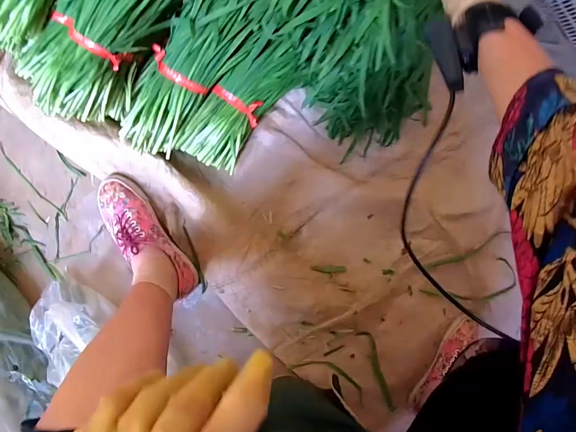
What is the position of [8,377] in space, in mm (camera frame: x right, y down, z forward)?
(-550, 316, 469)

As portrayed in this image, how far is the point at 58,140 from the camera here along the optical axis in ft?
1.729

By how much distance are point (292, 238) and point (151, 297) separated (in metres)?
0.259

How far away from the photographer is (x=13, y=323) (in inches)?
19.09

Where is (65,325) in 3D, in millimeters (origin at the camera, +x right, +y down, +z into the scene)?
(-337, 164, 432)

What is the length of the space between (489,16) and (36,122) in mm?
695

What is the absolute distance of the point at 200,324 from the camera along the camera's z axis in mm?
614

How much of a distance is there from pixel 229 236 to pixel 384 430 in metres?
0.593

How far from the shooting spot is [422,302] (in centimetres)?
63.9

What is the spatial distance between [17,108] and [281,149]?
1.692 feet

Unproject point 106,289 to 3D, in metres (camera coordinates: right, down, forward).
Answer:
(-0.347, 0.137, 0.592)

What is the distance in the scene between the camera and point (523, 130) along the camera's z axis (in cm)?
18.8

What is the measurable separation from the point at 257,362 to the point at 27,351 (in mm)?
645

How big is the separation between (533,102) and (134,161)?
0.551 m

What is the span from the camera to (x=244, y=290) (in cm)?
56.7

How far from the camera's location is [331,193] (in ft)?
1.944

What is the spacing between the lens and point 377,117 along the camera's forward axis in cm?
55.9

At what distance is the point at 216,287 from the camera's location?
1.925 ft
